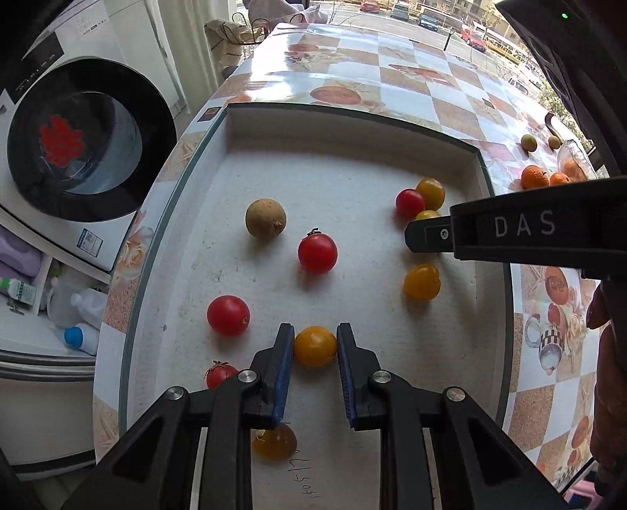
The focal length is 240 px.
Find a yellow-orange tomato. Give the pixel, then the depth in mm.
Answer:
[314,346], 109 mm

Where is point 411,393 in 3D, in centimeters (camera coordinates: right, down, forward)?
(3.0, 4.0, 6.5)

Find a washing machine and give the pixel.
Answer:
(78, 145)

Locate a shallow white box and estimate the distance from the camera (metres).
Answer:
[479,169], 0.147 metres

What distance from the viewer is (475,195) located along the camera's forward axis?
154 mm

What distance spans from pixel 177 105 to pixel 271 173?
1.309m

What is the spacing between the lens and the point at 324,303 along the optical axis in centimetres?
13.6

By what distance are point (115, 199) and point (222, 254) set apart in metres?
0.617

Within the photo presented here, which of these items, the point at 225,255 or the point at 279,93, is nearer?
the point at 225,255

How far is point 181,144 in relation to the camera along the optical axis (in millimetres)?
184

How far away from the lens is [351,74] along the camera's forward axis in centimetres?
22.7

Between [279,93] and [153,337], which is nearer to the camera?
[153,337]

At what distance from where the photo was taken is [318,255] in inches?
4.98

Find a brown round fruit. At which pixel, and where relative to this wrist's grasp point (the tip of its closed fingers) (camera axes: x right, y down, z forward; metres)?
[265, 218], offset (-0.027, -0.062, -0.003)

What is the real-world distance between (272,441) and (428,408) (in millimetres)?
76

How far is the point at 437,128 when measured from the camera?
198 millimetres

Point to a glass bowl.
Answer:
(574, 154)

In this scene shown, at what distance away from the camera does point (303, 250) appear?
5.02 inches

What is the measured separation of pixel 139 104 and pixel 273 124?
14.52 inches

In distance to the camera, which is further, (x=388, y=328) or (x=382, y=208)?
(x=382, y=208)

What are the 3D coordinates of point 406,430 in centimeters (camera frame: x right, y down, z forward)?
(2.4, 4.3, 5.0)

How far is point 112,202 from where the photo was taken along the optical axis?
1.557ft
